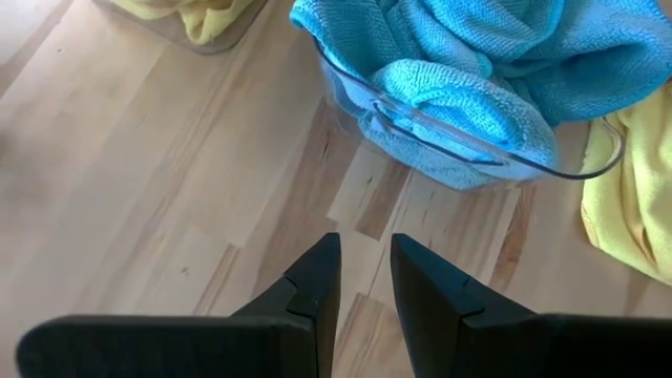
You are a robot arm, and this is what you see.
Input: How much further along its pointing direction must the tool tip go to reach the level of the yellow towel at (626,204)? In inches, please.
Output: 6 in
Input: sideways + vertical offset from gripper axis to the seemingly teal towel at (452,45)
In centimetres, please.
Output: right 5 cm, up 7 cm
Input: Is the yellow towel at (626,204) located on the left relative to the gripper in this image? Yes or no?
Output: no
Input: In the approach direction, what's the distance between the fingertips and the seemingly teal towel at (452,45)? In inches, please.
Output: 4 in
